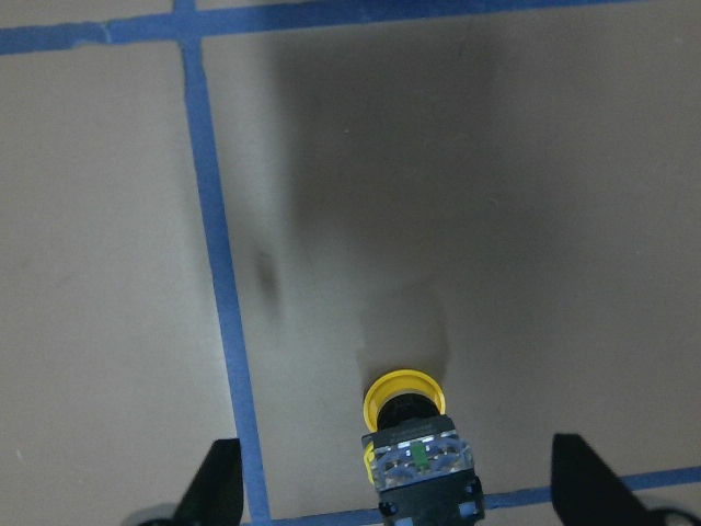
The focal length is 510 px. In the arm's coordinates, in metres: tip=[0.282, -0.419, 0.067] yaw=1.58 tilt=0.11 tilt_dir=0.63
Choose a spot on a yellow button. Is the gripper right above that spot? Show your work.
Yellow button: at (415, 449)
Where the gripper would land: (370, 353)
Offset right in the image ≈ 0.011 m
Offset up in the image ≈ -0.013 m
Image right, in the arm's axes = (cos(yaw), sin(yaw)) = (cos(1.58), sin(1.58)) = (-0.009, 1.000)
Image up, in the arm's axes = (-sin(yaw), cos(yaw)) = (-1.000, -0.009)
Move = offset right · image right + offset up · image up = 0.011 · (-0.009, 1.000) + (-0.013) · (-1.000, -0.009) = (0.013, 0.011) m
Target = tip + move = (0.282, -0.419) + (0.013, 0.011) = (0.295, -0.408) m
Distance to move = √(0.013² + 0.011²) = 0.017 m
Lined up (within 0.02 m)? 0.017 < 0.02, so yes
